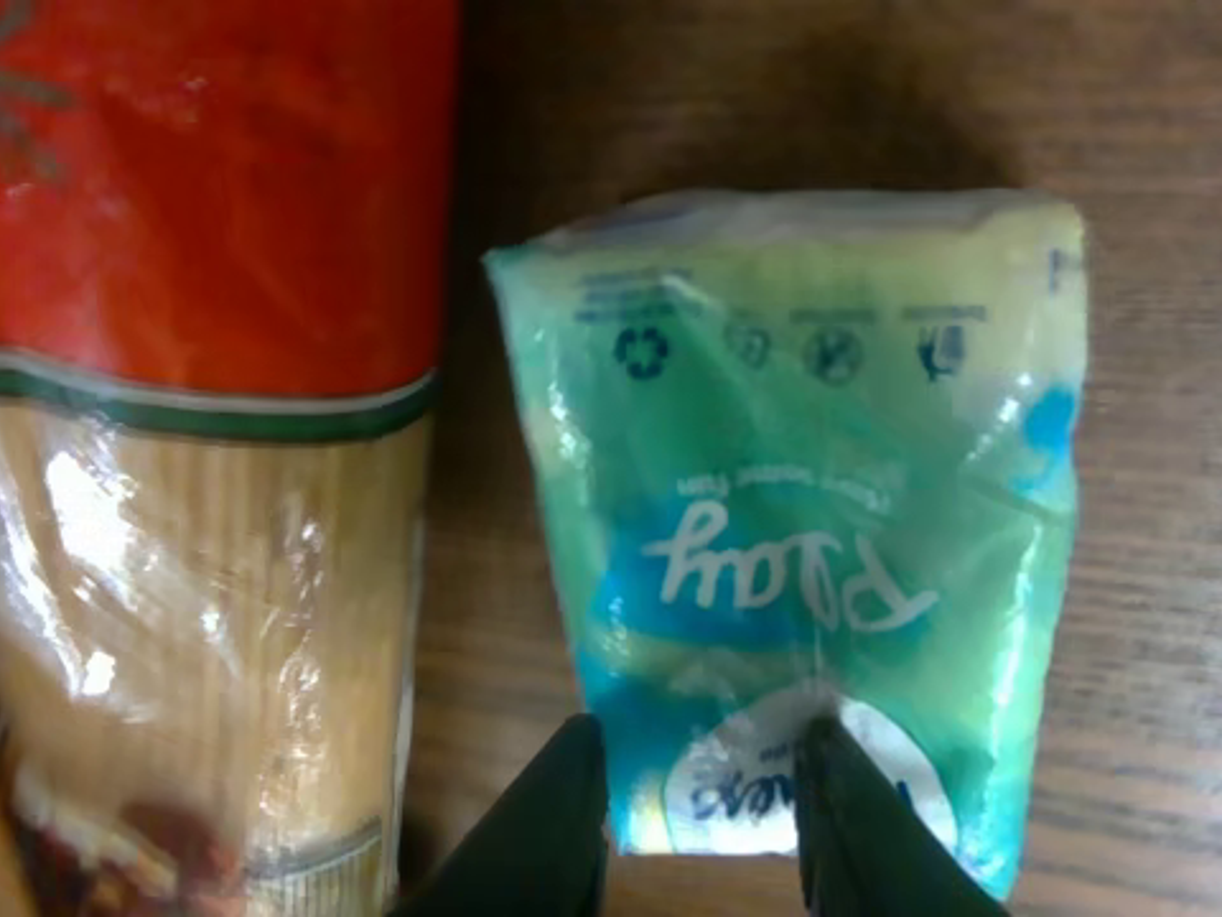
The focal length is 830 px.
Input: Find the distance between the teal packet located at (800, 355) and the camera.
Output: 72 millimeters.
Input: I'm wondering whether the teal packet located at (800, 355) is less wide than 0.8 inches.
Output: No.
